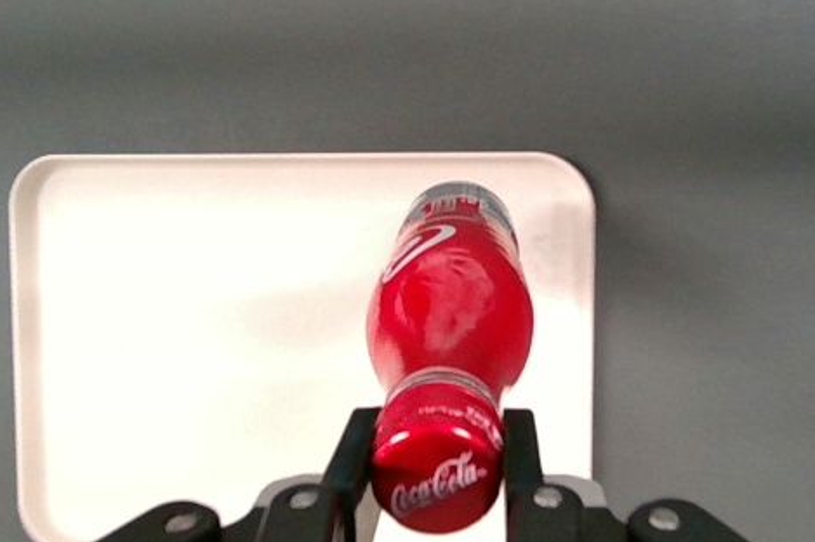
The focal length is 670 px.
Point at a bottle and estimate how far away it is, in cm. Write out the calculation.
Location: (445, 322)
Edges: (371, 358), (527, 358)
Size in pixels = 527 - 371 = 156 px
Physical size ≈ 4.3 cm
Distance = focal length · physical size / size in pixels = 670 · 4.3 / 156 = 18.5 cm
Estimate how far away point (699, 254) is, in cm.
38.2
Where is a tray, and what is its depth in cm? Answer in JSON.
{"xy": [188, 322], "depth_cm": 42.5}
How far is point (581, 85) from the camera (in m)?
0.39
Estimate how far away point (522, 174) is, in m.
0.39
